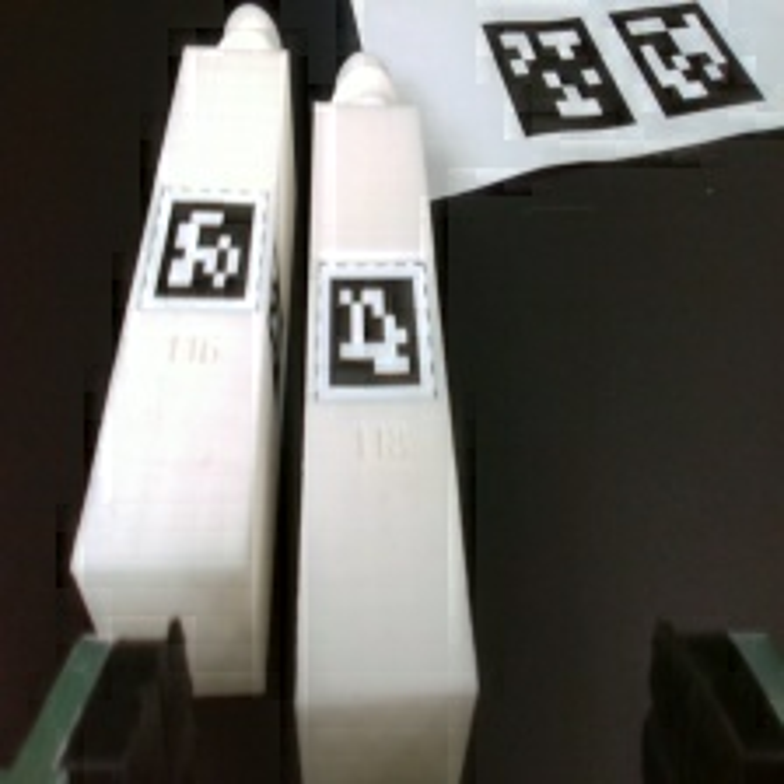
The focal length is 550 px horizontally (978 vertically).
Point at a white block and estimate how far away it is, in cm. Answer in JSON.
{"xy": [386, 642], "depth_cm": 9.6}
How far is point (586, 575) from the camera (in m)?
0.138
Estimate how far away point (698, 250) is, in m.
0.189
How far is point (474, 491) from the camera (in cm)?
14.6
